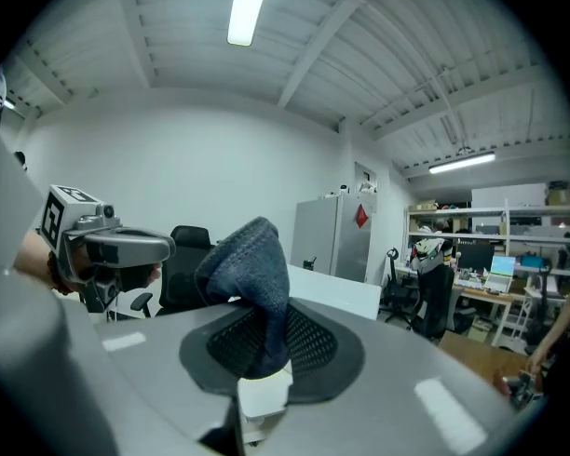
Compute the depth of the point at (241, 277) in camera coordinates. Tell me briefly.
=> Depth: 7.8 cm.
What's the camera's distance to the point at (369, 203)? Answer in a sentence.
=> It's 169.1 cm away.
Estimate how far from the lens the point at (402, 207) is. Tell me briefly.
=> Depth: 250.4 cm.
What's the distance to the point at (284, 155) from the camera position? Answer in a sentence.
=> It's roughly 147.6 cm from the lens.
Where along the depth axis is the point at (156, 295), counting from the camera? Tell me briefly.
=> Close to 97.1 cm.
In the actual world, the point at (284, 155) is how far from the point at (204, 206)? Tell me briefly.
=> 100.4 cm
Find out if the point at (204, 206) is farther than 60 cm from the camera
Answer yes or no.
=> Yes
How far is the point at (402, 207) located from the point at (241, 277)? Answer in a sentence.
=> They're about 354.3 cm apart.
